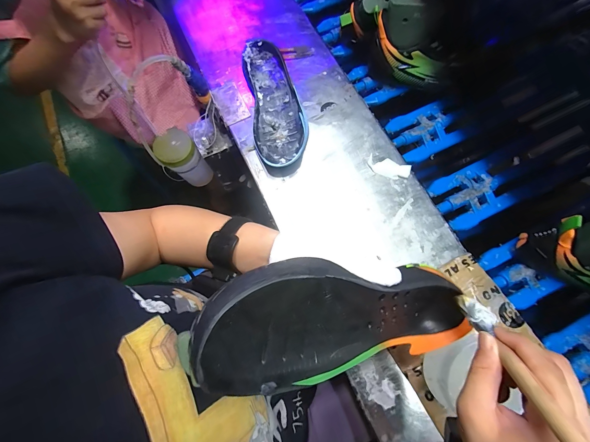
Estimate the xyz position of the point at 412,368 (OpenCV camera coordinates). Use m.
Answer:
(0.154, 0.194, 0.350)

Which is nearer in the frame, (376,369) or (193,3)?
(376,369)

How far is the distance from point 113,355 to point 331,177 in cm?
36.5

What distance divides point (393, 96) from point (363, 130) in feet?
0.44

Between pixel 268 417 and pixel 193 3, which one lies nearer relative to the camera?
pixel 268 417

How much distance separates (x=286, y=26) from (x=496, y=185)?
1.625 feet

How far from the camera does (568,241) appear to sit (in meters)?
0.33

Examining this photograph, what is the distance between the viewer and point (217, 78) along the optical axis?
1.683ft

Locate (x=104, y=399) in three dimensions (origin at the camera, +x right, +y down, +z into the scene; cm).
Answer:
(-10.0, 9.4, 14.0)

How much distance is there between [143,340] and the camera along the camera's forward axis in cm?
16.8

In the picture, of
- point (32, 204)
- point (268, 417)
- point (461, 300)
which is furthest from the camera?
point (461, 300)

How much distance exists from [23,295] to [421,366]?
40.1cm

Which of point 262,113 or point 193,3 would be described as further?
point 193,3

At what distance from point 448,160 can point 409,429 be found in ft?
1.42

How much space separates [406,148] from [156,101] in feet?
2.00

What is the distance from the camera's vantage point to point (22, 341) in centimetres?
13.1

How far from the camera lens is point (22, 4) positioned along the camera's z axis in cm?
48.9

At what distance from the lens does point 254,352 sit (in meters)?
0.18

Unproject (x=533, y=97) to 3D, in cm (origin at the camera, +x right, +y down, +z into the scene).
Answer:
(42.8, -22.1, 47.8)

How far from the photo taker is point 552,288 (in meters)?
0.41

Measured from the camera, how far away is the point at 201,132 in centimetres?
54.4

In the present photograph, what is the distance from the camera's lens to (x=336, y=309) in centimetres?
21.8

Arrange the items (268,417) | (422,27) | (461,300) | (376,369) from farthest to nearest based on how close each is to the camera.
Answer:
1. (422,27)
2. (376,369)
3. (461,300)
4. (268,417)
